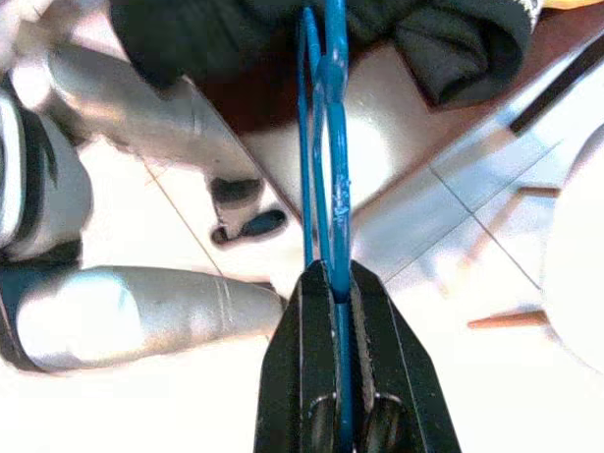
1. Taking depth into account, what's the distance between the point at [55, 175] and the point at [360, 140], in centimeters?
23.4
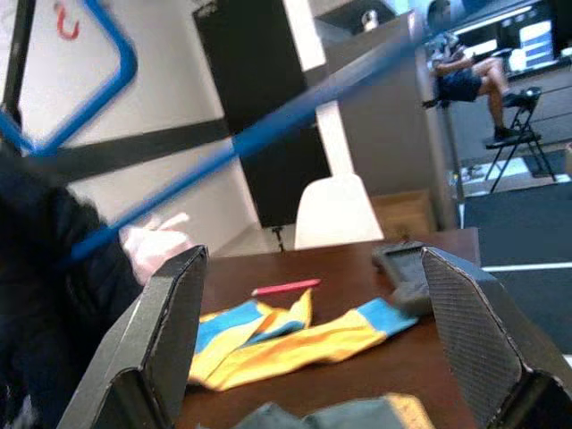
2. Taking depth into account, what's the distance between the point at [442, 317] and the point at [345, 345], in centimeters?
38.3
